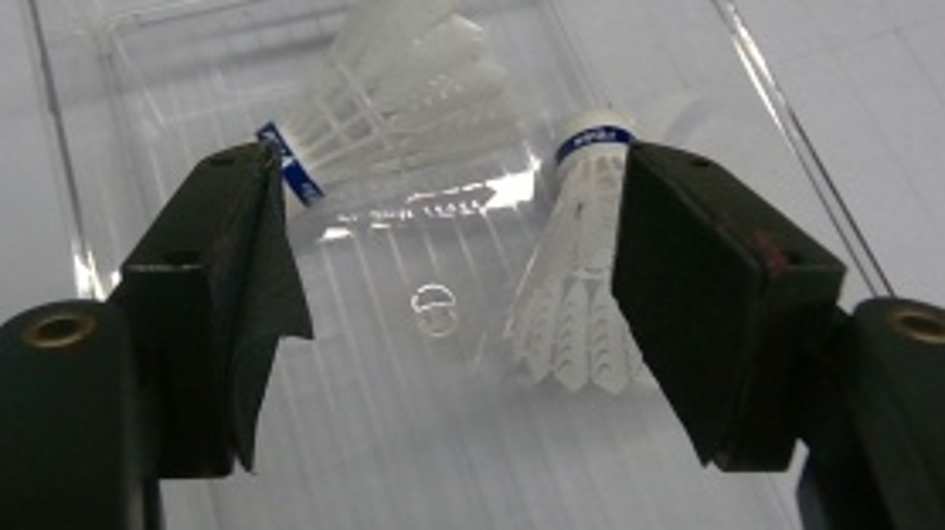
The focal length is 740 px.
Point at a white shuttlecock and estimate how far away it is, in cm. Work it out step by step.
Location: (576, 348)
Endpoints: (563, 141), (586, 381)
Span in pixels = √((586 − 563)² + (381 − 141)²) = 241 px
Real span ≈ 7.0 cm
Distance from the camera = focal length × real span / span in pixels = 740 × 7.0 / 241 = 21.5 cm
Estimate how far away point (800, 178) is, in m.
0.248
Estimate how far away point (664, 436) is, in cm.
21.3
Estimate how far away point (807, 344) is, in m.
0.079
